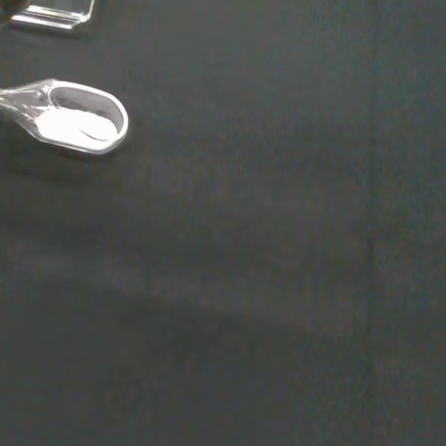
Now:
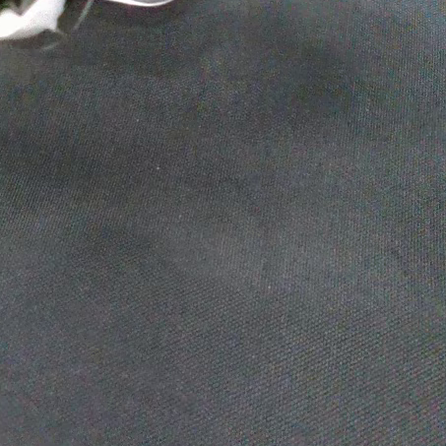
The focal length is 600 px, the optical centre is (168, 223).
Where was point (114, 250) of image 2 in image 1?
[80, 275]
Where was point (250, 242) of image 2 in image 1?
[142, 272]
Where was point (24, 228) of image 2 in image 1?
[37, 264]
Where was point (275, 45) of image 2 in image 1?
[159, 173]
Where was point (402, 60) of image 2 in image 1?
[219, 183]
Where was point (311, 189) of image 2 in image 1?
[171, 247]
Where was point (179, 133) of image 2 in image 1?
[111, 218]
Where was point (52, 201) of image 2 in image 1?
[51, 251]
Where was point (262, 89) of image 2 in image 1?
[152, 196]
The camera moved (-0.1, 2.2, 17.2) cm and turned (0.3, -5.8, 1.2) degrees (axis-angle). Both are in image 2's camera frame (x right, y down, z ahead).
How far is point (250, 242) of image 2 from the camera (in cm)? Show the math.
Same point in image 1: (142, 272)
Lens distortion: small
Without the rotation = (142, 272) rotated by (-0.3, 5.8, -1.2) degrees = (204, 275)
Disparity in x = 204 - 250 = -46 px
Pixels from centre = 204 - 168 = 36 px
Depth = (focal length * move right - pixels from centre * move ahead) / disparity = (600 * (-0.1) - 36 * 17.2) / (-46) = (-60 - 619.2) / (-46) = -679.2 / (-46) = 14.8 cm
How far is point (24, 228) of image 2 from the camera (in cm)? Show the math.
Same point in image 1: (37, 264)
Lens distortion: small
Without the rotation = (37, 264) rotated by (-0.3, 5.8, -1.2) degrees = (100, 269)
Disparity in x = 100 - 24 = 76 px
Pixels from centre = 100 - 168 = -68 px
Depth = (focal length * move right - pixels from centre * move ahead) / disparity = (600 * (-0.1) - (-68) * 17.2) / 76 = (-60 - (-1169.6)) / 76 = 1109.6 / 76 = 14.6 cm
